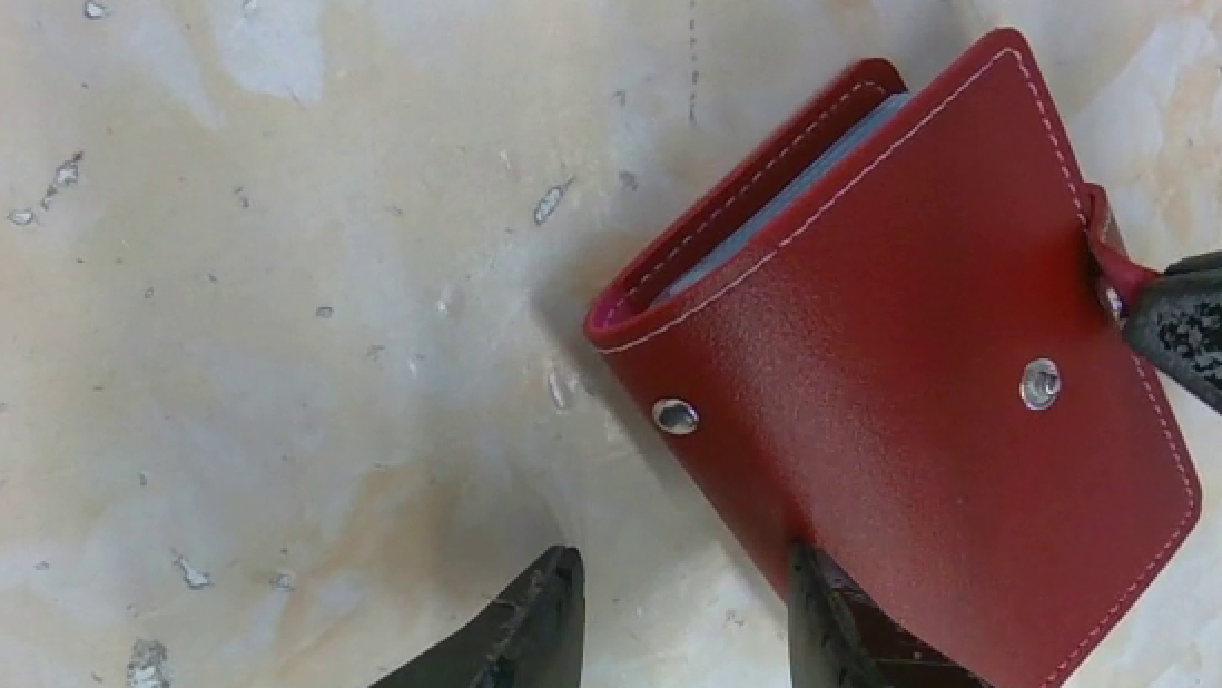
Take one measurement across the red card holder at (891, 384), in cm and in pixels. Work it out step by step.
True size ≈ 7.6 cm
Edges: (739, 538), (1122, 255)
Size in pixels = √((1122 − 739)² + (538 − 255)²) = 476 px
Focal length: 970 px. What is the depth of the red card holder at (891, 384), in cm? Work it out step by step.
Depth = focal length × true size / size in pixels = 970 × 7.6 / 476 = 15.5 cm
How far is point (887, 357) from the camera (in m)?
0.144
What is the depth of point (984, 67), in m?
0.141
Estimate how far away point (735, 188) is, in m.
0.149
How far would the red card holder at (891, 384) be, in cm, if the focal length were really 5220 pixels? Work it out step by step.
Depth = focal length × true size / size in pixels = 5220 × 7.6 / 476 = 83.3 cm
